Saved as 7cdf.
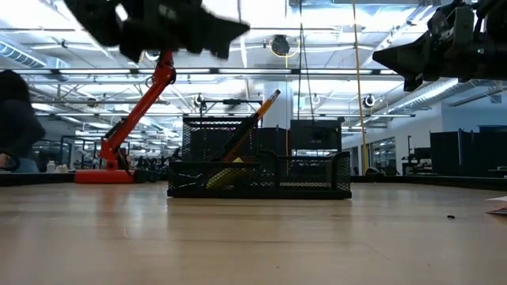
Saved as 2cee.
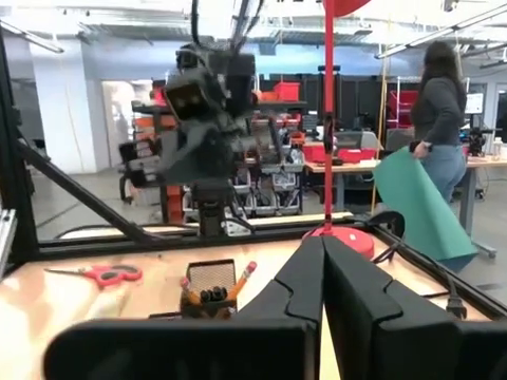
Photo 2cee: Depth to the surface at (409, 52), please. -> Roughly 16.0 ft.
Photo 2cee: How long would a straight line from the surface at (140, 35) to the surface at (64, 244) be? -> I get 16.8 ft.
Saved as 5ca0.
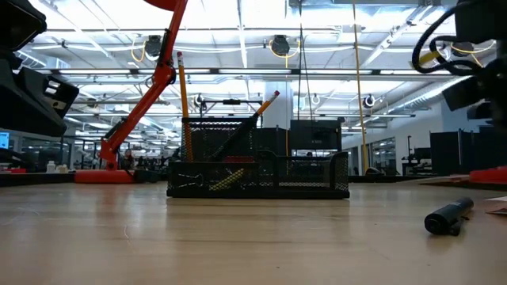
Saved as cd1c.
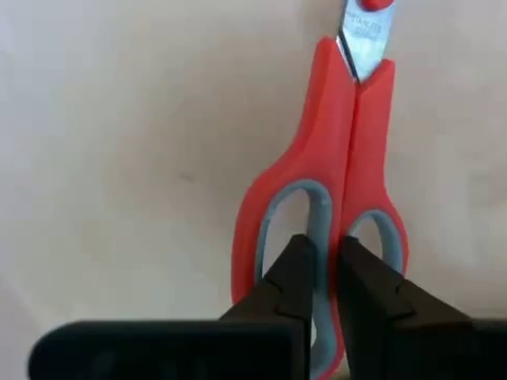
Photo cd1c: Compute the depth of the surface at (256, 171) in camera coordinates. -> It's roughly 0.4 ft from the lens.
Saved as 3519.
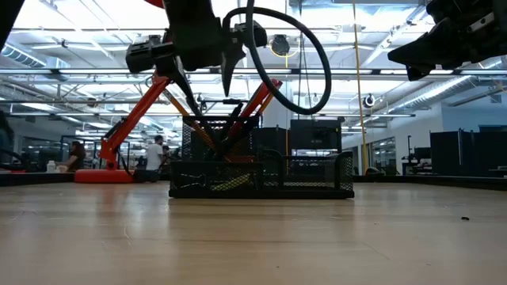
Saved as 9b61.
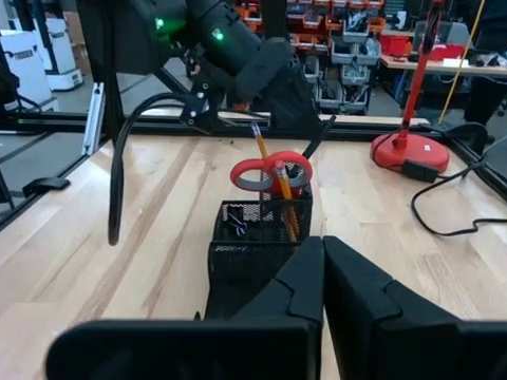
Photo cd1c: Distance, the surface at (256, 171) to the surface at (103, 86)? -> Estimated: 0.2 ft.
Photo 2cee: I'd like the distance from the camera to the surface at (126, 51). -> 16.8 ft.
